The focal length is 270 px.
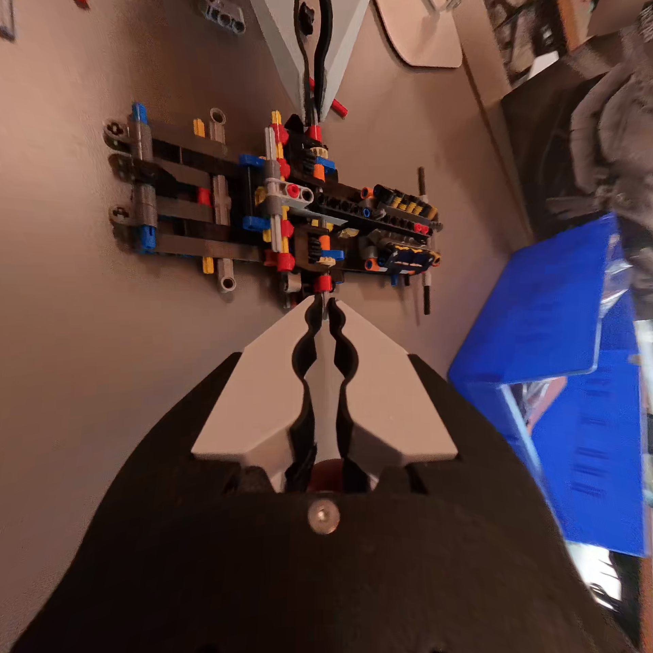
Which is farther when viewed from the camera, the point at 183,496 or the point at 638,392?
the point at 638,392

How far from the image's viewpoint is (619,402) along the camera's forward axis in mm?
337

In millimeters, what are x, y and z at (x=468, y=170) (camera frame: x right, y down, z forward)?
(171, -188, 330)

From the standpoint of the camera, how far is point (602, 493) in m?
0.276

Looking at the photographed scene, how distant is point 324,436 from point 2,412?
137mm

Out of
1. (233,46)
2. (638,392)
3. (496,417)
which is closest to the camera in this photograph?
(233,46)

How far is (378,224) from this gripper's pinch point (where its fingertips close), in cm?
5.8

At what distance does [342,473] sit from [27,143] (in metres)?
0.194

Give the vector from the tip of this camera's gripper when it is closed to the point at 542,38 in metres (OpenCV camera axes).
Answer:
(2.406, -3.182, 2.893)

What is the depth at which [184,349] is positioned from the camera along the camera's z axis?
0.125 m

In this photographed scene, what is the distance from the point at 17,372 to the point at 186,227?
7.9 cm

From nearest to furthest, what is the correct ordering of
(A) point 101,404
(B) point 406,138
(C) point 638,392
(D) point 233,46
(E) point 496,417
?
(A) point 101,404 → (D) point 233,46 → (E) point 496,417 → (B) point 406,138 → (C) point 638,392

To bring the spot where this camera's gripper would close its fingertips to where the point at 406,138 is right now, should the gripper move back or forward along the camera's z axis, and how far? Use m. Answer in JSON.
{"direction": "forward", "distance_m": 0.101}

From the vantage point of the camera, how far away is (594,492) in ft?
0.916

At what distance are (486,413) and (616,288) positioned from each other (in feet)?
0.739

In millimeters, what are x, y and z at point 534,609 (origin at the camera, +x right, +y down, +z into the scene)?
(30, 41, 40)

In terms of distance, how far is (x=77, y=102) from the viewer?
0.358ft

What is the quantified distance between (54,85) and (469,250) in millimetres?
340

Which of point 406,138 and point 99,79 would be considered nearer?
point 99,79

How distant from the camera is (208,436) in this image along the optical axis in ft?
0.220

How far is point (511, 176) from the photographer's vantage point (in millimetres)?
423

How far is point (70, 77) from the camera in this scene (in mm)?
108

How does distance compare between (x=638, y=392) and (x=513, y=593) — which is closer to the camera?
(x=513, y=593)

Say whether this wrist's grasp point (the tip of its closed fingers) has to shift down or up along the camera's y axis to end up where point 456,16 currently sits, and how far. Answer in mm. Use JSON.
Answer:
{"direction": "up", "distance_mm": 377}

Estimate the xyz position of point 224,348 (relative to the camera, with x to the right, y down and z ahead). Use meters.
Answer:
(-0.051, 0.011, 0.136)

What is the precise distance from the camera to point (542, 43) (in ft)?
9.981

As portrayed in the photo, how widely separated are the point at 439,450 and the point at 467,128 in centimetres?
41.7
